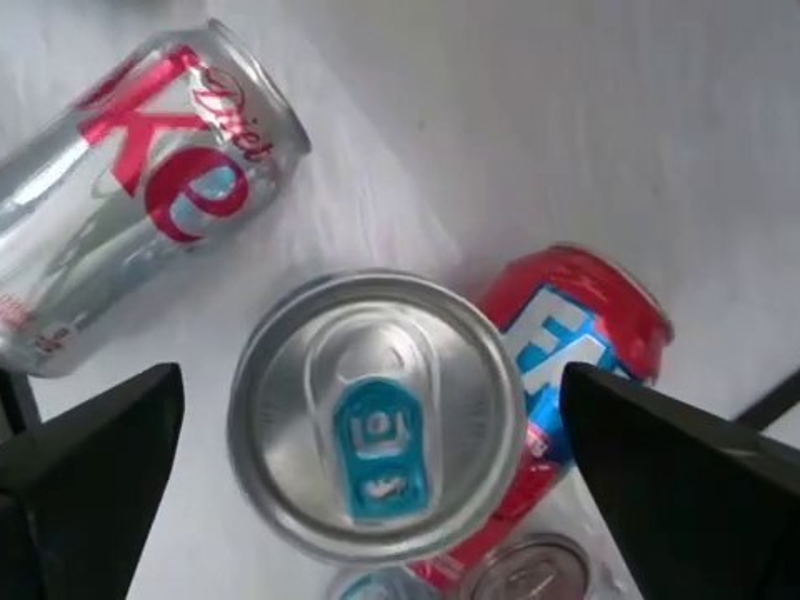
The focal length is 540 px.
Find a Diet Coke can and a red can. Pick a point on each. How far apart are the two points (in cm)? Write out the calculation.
Diet Coke can: pixel (112, 190), depth ≈ 15.3 cm
Red can: pixel (579, 325), depth ≈ 16.6 cm
Difference in the image plane ≈ 14.4 cm
Depth difference = 16.6 − 15.3 = 1.3 cm
Distance = √(difference in the image plane² + depth difference²) = √(14.4² + 1.3²) = 14.5 cm
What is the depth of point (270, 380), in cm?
9.3
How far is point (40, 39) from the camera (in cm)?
21.2
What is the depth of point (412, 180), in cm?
22.4
